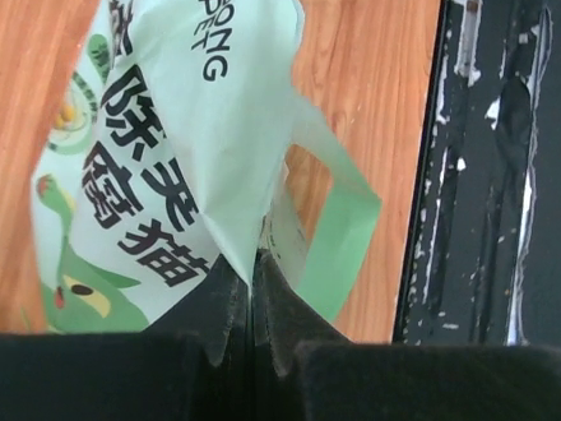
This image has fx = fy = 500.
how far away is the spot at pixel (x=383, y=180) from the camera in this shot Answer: Approx. 33.4cm.
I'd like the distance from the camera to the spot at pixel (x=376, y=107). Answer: Approx. 34.2cm.
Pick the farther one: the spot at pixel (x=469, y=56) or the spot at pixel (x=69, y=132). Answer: The spot at pixel (x=469, y=56).
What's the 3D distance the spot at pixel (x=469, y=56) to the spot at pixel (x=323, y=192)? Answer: Approx. 13.8cm.
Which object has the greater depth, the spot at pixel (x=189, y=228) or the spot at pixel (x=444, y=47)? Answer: The spot at pixel (x=444, y=47).
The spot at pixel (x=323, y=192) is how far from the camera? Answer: Approx. 33.5cm.
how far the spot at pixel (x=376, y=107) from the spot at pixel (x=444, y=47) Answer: Approx. 6.4cm.
